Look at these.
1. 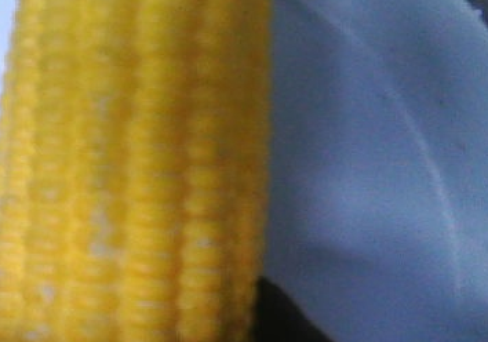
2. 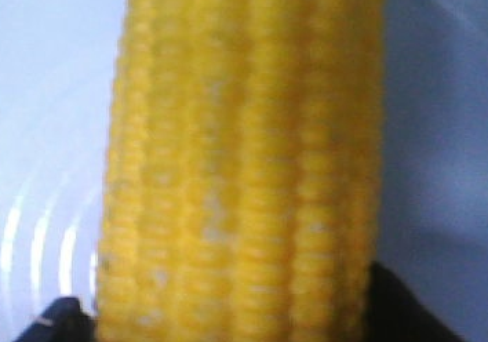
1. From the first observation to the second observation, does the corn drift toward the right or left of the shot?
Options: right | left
right
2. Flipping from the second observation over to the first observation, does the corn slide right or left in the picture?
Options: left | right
left
